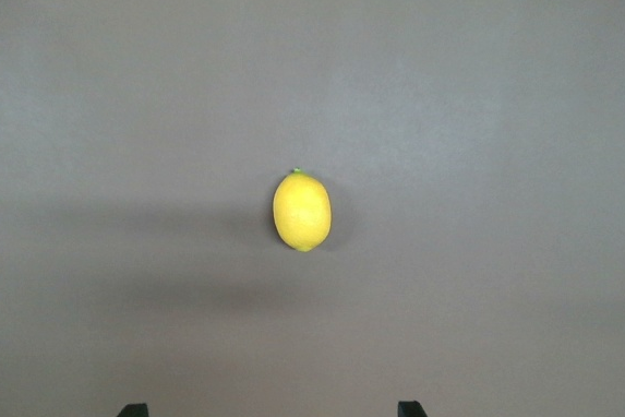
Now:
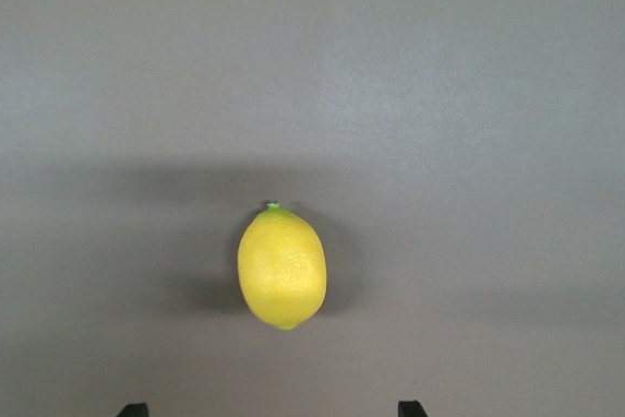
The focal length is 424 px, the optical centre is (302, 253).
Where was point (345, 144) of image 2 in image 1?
[344, 133]
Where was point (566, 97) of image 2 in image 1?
[486, 106]
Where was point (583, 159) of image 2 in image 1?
[499, 146]
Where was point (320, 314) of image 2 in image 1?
[325, 250]
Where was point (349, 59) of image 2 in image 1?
[348, 79]
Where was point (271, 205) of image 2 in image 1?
[295, 170]
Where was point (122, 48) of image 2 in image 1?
[203, 68]
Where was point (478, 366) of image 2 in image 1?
[435, 290]
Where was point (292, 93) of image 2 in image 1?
[311, 99]
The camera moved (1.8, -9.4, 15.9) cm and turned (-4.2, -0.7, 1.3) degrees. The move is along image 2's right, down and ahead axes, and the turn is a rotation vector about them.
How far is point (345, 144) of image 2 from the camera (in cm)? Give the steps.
Match in image 1: (344, 133)
Lens distortion: small
Without the rotation = (344, 133) rotated by (4.2, 0.7, -1.3) degrees = (347, 97)
Disparity in y = 97 - 144 = -47 px
Pixels from centre = 97 - 253 = -156 px
Depth = (focal length * move down - pixels from centre * move ahead) / disparity = (424 * (-9.4) - (-156) * 15.9) / (-47) = (-3985.6 - (-2480.4)) / (-47) = -1505.2 / (-47) = 32.0 cm
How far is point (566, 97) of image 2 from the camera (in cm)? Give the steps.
Match in image 1: (486, 106)
Lens distortion: small
Without the rotation = (486, 106) rotated by (4.2, 0.7, -1.3) degrees = (494, 65)
Disparity in x = 494 - 566 = -72 px
Pixels from centre = 494 - 302 = 192 px
Depth = (focal length * move right - pixels from centre * move ahead) / disparity = (424 * 1.8 - 192 * 15.9) / (-72) = (763.2 - 3052.8) / (-72) = -2289.6 / (-72) = 31.8 cm
